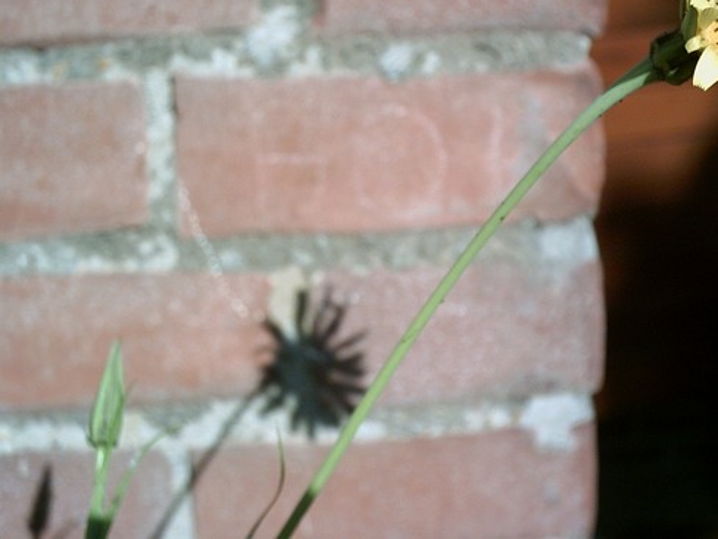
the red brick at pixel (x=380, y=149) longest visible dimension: 20.5 centimeters.
